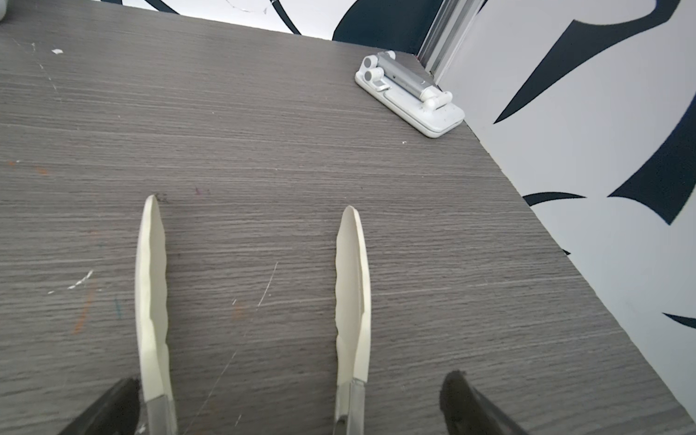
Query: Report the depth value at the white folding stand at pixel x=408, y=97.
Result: 331 millimetres
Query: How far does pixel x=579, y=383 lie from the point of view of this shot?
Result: 206 millimetres
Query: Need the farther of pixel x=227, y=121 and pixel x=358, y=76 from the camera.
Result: pixel x=358, y=76
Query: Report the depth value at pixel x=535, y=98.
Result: 379 millimetres
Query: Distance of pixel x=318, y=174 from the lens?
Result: 238 millimetres
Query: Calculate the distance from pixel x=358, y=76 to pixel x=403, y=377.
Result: 281 millimetres
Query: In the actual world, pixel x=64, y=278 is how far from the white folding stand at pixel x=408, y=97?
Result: 314 millimetres
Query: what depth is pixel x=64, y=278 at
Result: 129 millimetres
